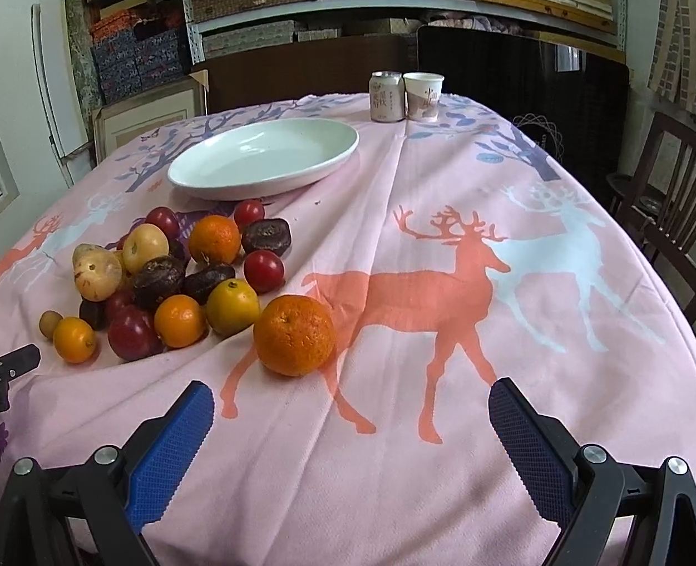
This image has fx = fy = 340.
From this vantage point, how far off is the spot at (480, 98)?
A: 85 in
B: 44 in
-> B: 44 in
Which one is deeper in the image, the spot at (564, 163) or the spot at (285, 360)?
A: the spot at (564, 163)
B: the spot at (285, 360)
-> A: the spot at (564, 163)
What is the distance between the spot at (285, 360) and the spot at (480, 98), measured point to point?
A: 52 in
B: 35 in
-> A: 52 in
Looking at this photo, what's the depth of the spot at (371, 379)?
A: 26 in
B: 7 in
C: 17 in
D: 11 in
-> B: 7 in
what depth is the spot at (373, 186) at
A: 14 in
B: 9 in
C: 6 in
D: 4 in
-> A: 14 in
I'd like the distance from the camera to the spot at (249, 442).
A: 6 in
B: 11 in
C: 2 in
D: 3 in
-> A: 6 in
